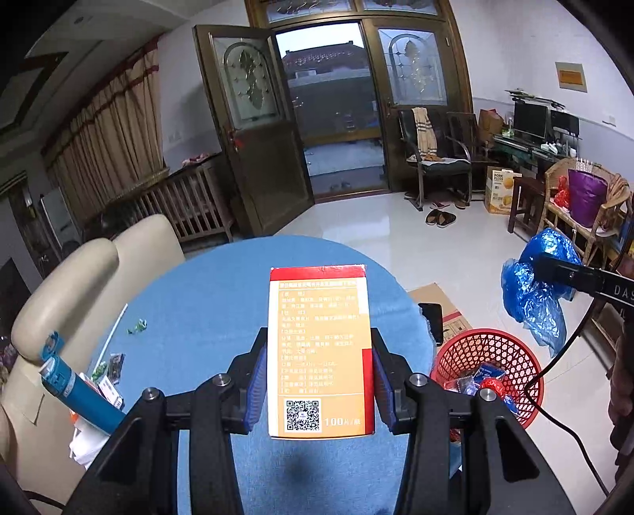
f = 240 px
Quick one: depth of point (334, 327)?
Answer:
10.1 cm.
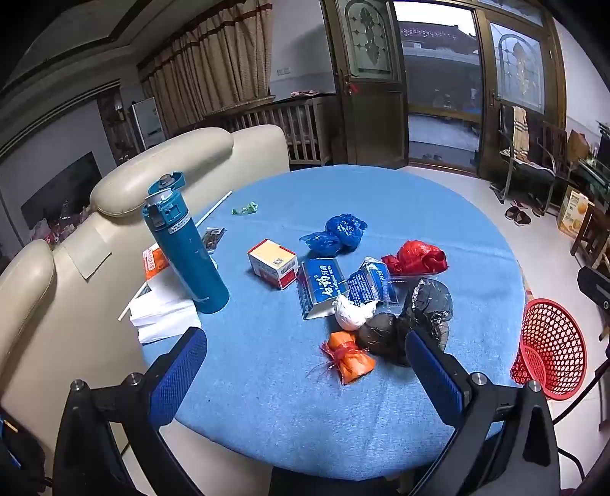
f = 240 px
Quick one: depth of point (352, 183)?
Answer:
67.9 cm.
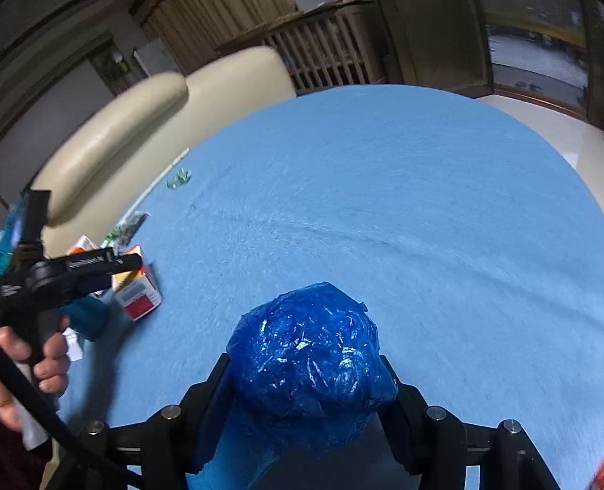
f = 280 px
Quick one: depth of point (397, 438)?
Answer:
7.0 cm.
